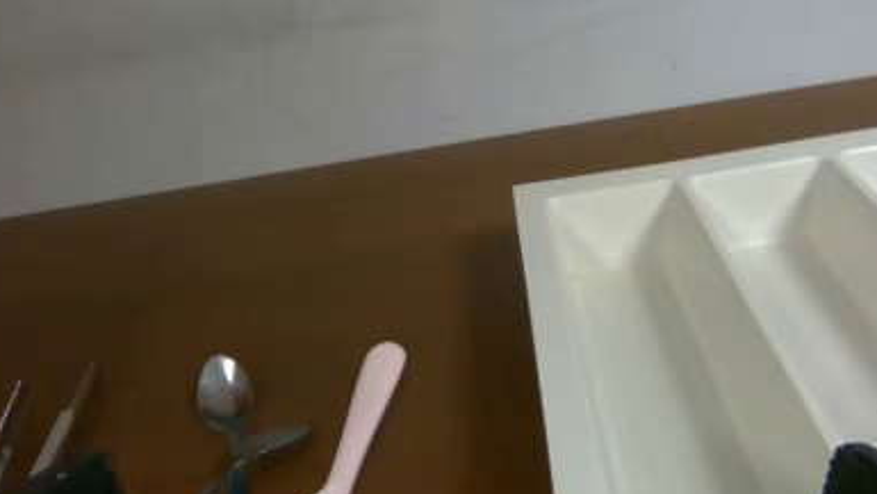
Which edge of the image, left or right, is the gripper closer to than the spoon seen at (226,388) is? Right.
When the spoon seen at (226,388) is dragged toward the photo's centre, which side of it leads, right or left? Right.
